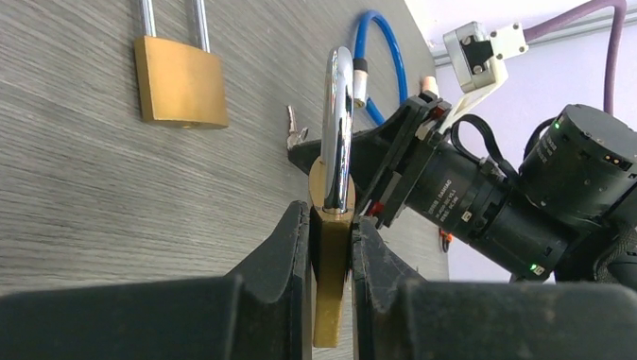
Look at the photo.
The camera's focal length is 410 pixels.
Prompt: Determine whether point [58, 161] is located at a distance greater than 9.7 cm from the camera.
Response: yes

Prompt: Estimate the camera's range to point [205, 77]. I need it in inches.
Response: 9.7 in

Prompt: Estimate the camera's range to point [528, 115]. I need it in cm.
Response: 85.9 cm

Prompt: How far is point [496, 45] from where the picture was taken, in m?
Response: 0.242 m

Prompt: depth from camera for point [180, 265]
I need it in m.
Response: 0.234 m

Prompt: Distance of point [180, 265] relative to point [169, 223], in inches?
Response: 1.0 in

